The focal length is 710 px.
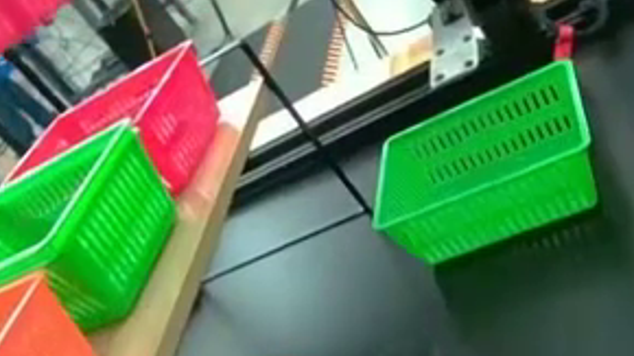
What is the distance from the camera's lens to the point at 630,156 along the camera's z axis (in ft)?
1.535

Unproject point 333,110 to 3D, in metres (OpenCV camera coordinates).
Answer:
(0.019, -0.071, 0.767)

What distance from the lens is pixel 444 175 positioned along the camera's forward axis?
21.77 inches

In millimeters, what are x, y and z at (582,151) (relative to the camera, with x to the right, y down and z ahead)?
(158, -15, 416)

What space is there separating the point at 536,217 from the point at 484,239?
3.8cm

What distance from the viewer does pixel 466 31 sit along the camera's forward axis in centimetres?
69.2

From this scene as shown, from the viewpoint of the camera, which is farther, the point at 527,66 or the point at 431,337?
the point at 527,66

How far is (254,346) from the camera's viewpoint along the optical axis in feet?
1.819

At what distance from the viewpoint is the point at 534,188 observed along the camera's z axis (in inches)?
17.28

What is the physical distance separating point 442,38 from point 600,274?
0.369 m

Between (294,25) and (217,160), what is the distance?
325.8cm

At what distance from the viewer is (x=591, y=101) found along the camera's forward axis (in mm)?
538

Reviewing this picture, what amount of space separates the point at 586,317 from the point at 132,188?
0.884ft

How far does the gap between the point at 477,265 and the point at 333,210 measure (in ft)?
0.630

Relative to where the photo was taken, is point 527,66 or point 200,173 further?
point 527,66

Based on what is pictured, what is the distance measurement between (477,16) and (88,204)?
40.4 cm

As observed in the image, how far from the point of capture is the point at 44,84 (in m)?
4.063

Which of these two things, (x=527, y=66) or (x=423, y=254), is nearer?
(x=423, y=254)

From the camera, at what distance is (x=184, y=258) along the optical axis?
1.326 feet

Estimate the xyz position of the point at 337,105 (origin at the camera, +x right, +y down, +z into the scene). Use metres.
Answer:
(0.024, -0.075, 0.770)

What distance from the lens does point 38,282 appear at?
33.2 cm
